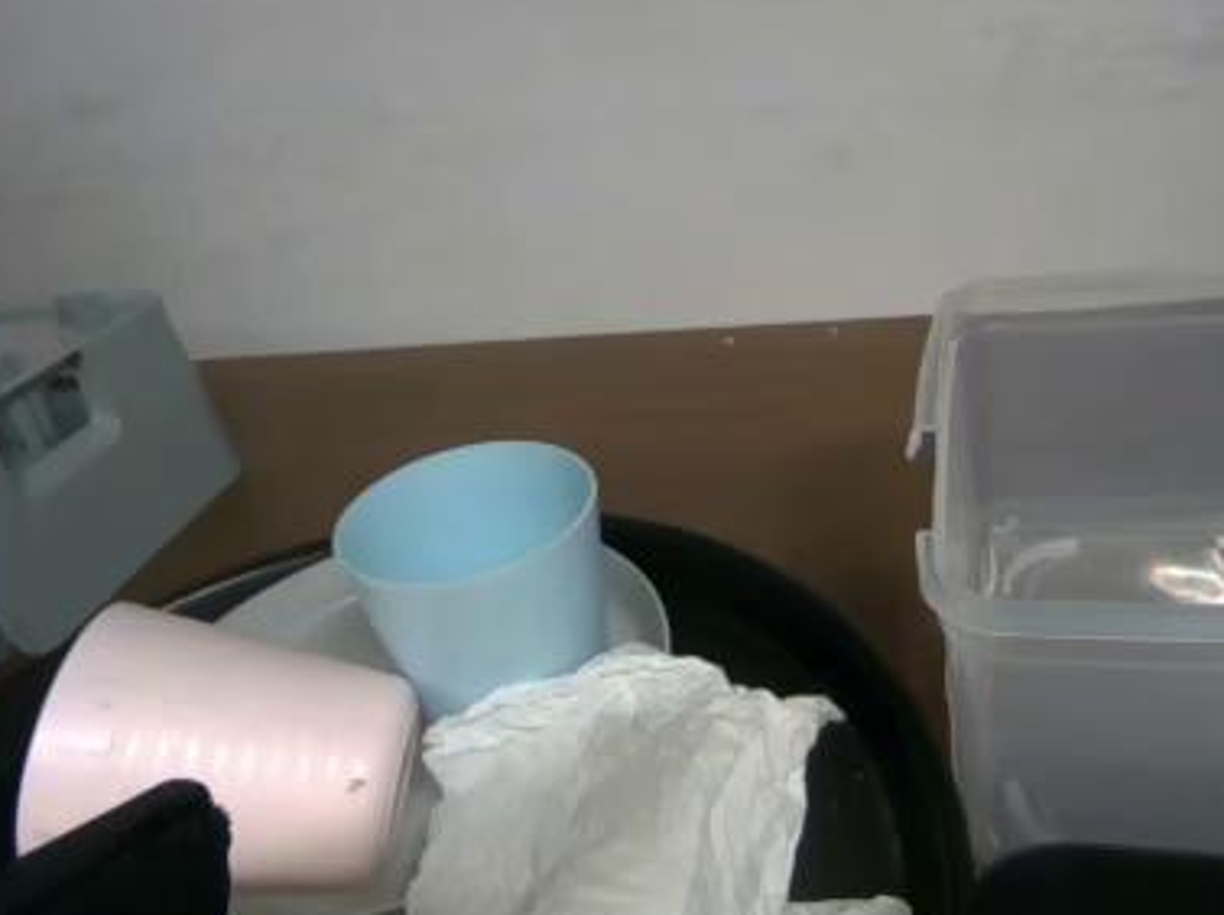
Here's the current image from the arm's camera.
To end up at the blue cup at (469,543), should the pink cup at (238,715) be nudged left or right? right
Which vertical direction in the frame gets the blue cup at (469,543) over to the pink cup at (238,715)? down
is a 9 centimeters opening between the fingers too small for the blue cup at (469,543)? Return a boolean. false
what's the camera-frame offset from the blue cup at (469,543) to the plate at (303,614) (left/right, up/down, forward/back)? 8.0 centimeters to the left, then 3.3 centimeters down, then 6.2 centimeters forward
